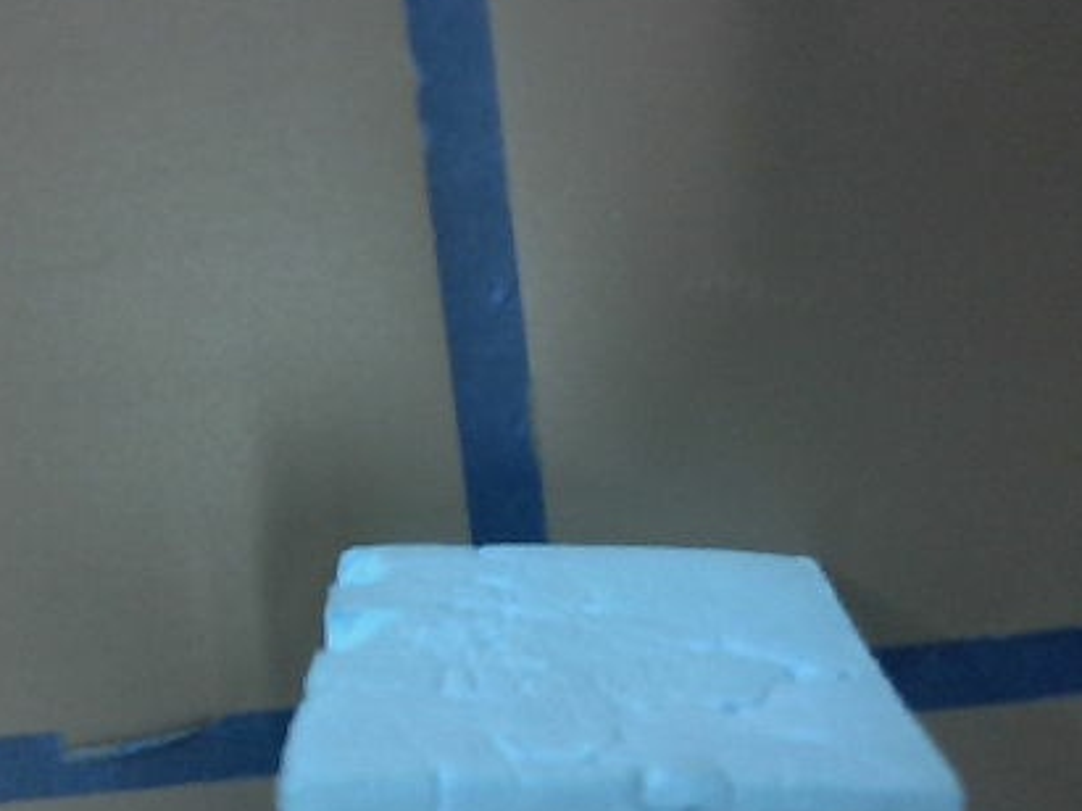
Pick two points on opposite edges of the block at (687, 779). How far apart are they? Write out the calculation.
Physical size ≈ 5.9 cm
Edges: (280, 779), (954, 779)
Size in the image = 954 − 280 = 674 px
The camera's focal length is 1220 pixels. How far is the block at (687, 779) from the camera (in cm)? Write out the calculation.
Distance from the camera = focal length × physical size / size in the image = 1220 × 5.9 / 674 = 10.7 cm
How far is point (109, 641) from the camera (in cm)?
16.4
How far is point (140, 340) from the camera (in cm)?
15.5
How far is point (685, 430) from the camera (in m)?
0.16
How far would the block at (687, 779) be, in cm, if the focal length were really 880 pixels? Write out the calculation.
Distance from the camera = focal length × physical size / size in the image = 880 × 5.9 / 674 = 7.7 cm
